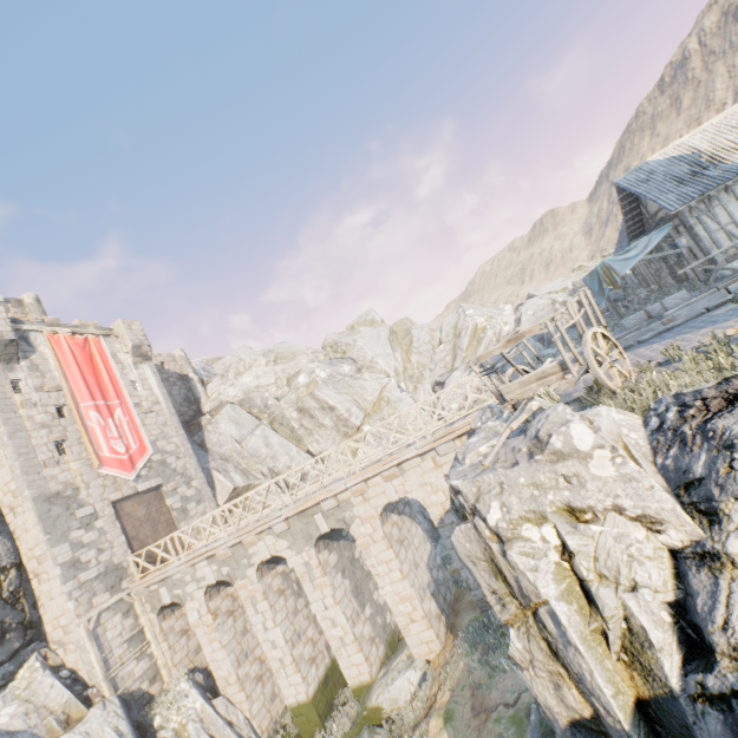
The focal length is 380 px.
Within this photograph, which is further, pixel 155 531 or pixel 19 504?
pixel 155 531

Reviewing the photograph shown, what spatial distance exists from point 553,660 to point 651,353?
270 inches

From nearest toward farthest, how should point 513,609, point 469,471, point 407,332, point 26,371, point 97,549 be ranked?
point 513,609 → point 469,471 → point 97,549 → point 26,371 → point 407,332

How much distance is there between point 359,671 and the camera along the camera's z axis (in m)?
14.1

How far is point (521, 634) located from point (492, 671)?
8482 millimetres

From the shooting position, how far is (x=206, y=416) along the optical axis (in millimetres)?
29693

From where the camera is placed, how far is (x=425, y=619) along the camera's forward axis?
43.7 ft

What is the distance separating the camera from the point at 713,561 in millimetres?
2790

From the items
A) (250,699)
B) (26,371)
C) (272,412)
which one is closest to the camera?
(250,699)

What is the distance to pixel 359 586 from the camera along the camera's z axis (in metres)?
16.0

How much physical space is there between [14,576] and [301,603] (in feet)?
38.5

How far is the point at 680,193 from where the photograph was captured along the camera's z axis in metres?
16.3

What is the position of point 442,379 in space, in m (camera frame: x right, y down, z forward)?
(6.15, 0.89, 31.83)

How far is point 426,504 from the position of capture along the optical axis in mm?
13206

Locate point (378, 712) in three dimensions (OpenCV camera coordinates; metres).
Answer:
(0.31, 11.49, 12.66)

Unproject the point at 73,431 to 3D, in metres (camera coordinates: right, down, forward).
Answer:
(-14.63, 3.10, 18.65)

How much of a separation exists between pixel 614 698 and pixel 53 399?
76.9ft

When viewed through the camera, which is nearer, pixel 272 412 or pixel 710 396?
pixel 710 396

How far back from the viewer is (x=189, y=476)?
76.1 ft

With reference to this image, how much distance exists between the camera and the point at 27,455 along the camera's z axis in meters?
16.5

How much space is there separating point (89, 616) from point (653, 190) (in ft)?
99.9

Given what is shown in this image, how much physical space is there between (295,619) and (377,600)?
3.56 m
